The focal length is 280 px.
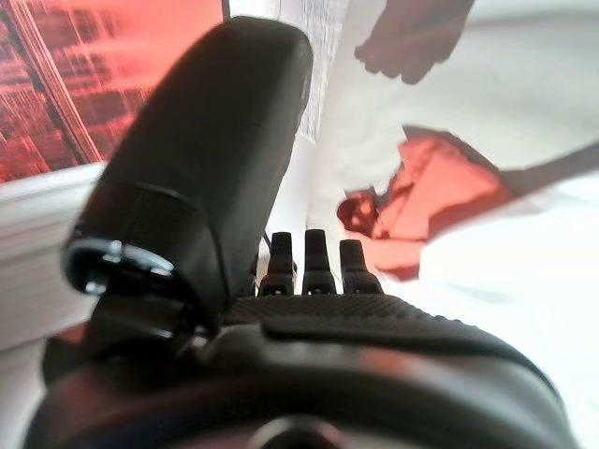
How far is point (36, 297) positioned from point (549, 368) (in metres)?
1.974

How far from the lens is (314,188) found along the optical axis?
614 millimetres

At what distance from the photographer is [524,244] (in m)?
0.234

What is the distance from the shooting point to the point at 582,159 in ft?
0.765

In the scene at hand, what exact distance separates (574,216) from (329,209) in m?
0.366

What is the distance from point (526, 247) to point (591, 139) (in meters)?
0.106

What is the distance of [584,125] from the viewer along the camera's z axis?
23.7 cm

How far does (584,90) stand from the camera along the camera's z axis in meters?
0.241

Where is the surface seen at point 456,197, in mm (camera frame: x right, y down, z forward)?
(184, -24, 290)

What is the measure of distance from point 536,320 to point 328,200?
363 mm

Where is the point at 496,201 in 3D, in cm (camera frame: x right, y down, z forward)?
(20.8, -1.9, 26.8)

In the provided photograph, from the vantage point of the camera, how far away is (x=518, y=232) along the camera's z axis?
234mm

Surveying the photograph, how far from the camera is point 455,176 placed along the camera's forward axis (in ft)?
0.956

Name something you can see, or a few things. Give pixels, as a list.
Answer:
- red garment [426,192]

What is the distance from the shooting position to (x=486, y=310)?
26.1 centimetres
